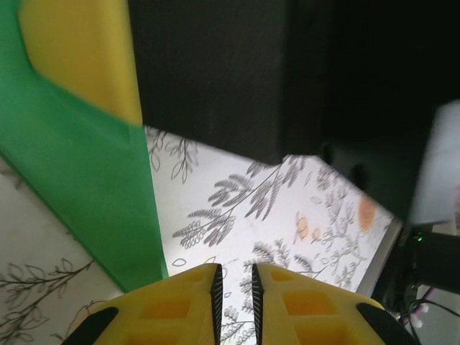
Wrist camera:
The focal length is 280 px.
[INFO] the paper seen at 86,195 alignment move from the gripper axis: left 0.049 metres; up 0.026 metres
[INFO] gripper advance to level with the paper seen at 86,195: 0.008 metres
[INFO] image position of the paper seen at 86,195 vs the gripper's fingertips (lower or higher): higher
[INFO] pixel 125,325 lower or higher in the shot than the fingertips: lower
